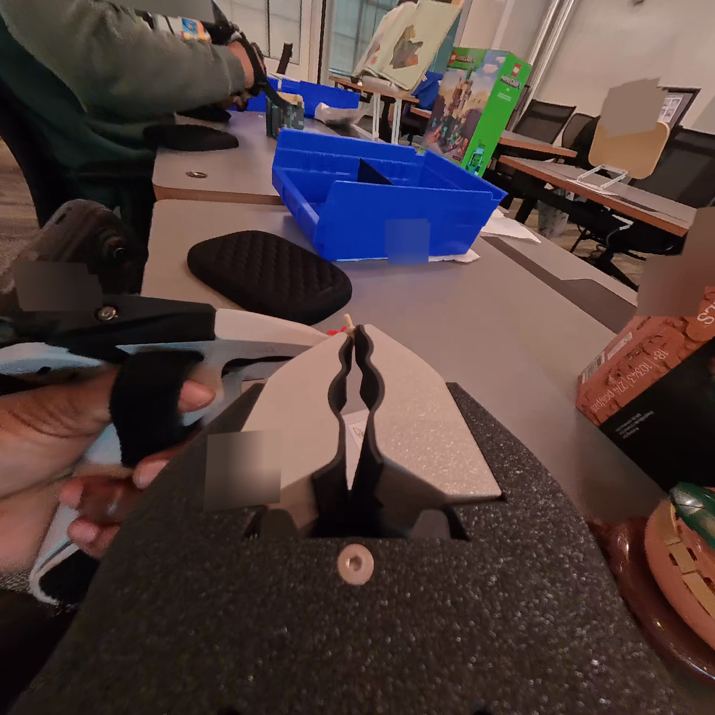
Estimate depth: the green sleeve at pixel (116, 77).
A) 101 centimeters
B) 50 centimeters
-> B)
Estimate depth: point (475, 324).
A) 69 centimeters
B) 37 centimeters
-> B)
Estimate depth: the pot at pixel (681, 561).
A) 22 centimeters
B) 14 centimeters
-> B)
